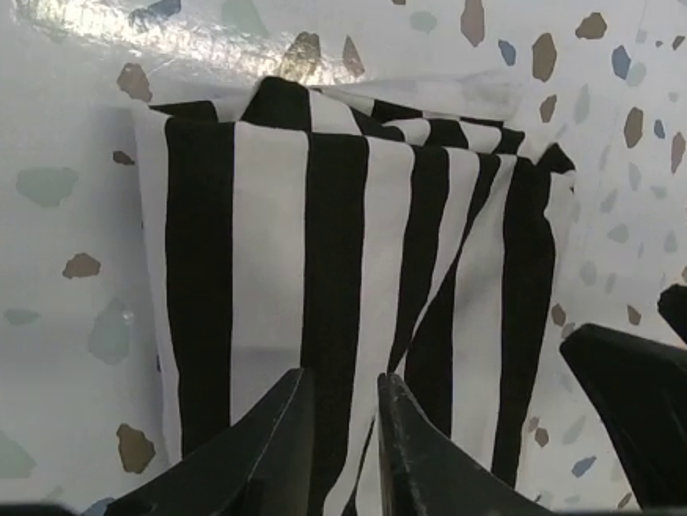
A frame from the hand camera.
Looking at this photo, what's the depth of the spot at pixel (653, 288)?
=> Approximately 32.9 centimeters.
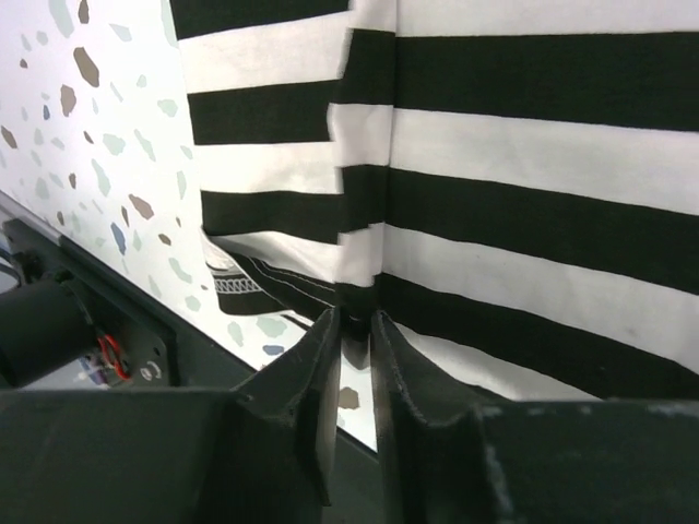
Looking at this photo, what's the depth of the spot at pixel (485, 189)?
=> Approximately 12.5 centimeters.
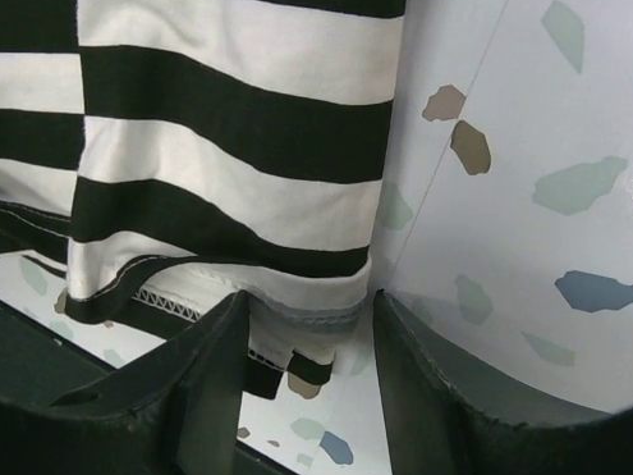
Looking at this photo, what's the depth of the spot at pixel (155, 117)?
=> Approximately 14.4 centimeters.
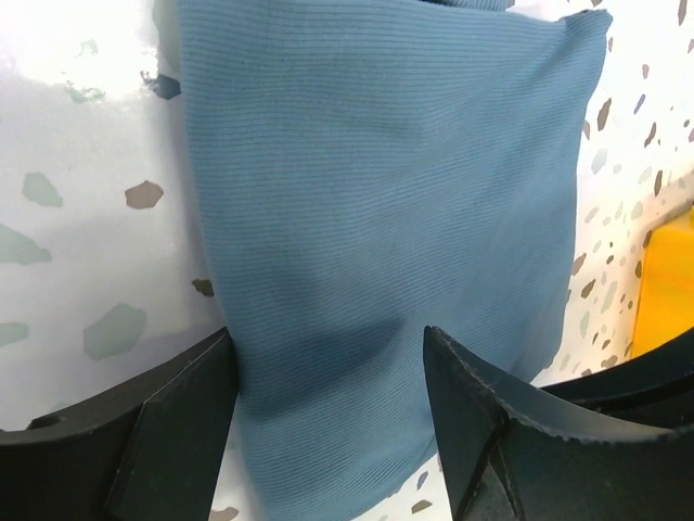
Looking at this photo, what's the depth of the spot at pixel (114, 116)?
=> Approximately 11.4 centimeters.
